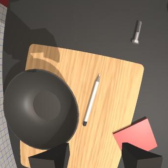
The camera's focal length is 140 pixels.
Measure the straight-line distance from the bowl at pixel x=40, y=109 to the pen at pixel x=91, y=101. (Unit: inches) Answer: about 5.5 in
From where this photo was taken, how far away is the tile at pixel x=137, y=135 (inches)? Answer: about 13.8 in
hey which is further back, pixel x=87, y=150 or the bolt at pixel x=137, y=33 Answer: pixel x=87, y=150
